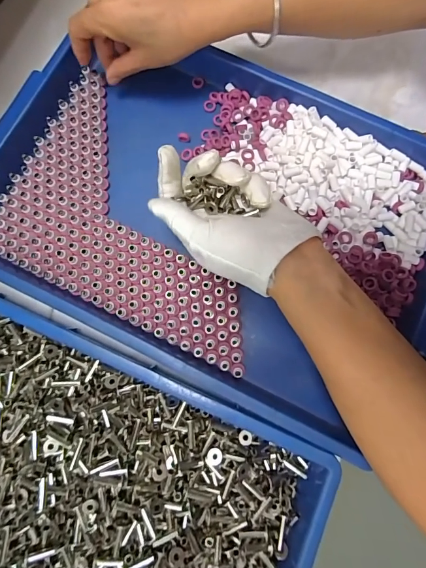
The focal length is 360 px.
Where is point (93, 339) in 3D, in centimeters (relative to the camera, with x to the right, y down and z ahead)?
(-9.9, 4.2, 32.3)

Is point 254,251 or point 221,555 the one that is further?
point 221,555

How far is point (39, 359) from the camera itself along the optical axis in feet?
1.114

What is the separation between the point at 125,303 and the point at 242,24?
10.40 inches

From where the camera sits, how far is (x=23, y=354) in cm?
33.8

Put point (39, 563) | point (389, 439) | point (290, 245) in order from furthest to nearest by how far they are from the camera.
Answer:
1. point (39, 563)
2. point (389, 439)
3. point (290, 245)

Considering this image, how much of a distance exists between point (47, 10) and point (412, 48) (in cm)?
42.2

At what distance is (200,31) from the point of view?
277 millimetres

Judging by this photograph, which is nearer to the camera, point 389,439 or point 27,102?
point 389,439

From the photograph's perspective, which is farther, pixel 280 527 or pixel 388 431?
pixel 280 527

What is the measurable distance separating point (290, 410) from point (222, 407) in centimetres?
5.8

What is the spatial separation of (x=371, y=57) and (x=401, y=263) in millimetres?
241

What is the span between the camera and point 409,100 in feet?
1.199

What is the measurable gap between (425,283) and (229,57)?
0.943ft

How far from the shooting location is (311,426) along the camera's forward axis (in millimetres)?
312

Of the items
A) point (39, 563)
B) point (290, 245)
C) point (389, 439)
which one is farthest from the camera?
point (39, 563)

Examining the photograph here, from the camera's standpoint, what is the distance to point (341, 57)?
14.74 inches

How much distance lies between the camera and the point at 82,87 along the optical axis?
0.356 metres

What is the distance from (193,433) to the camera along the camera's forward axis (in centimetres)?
32.3

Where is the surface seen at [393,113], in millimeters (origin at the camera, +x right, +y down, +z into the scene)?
(199, -190, 365)

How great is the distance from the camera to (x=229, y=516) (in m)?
0.318

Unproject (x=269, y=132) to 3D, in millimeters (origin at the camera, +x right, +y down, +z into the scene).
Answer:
(58, -157, 347)

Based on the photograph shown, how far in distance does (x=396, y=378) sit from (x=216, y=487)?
0.555ft
